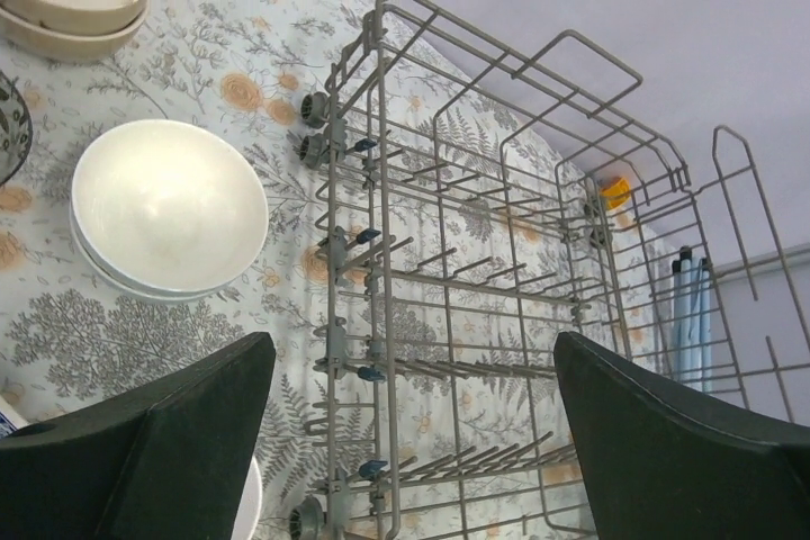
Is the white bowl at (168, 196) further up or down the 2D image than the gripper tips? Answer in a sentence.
The white bowl at (168, 196) is further up in the 2D image.

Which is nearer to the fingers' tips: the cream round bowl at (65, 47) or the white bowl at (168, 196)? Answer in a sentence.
The answer is the white bowl.

